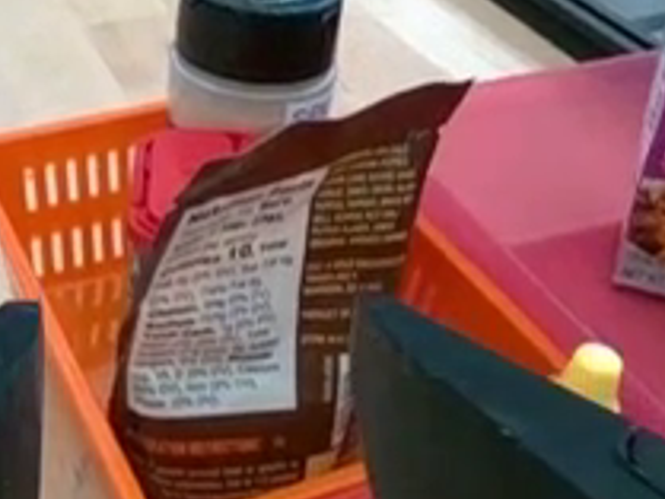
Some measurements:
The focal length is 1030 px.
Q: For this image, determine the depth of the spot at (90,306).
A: 332 mm
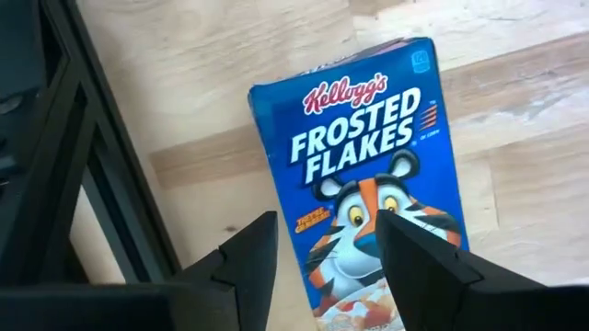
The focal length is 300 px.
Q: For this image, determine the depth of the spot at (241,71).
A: 150 mm
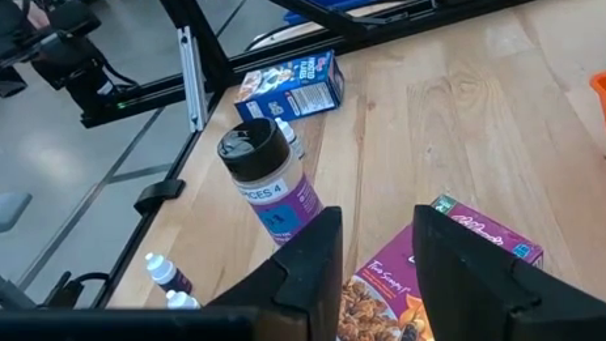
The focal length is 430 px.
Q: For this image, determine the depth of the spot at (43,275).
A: 1930 mm
